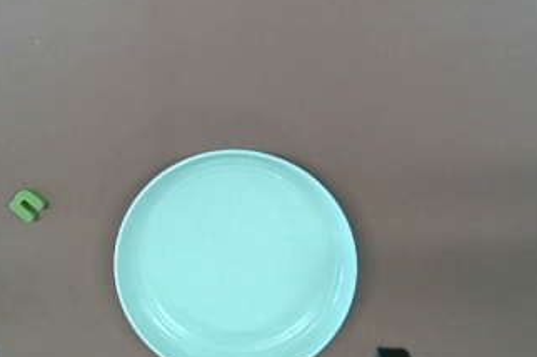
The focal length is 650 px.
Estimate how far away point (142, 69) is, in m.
0.533
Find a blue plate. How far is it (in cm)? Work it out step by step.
Pixel: (237, 257)
Opposite edges: (115, 266), (356, 266)
Size in pixels = 356 − 115 = 241 px
Physical size ≈ 19.7 cm
Depth = focal length × physical size ÷ size in pixels = 650 × 19.7 ÷ 241 = 53.1 cm
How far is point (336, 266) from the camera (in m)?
0.532
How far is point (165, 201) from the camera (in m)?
0.538
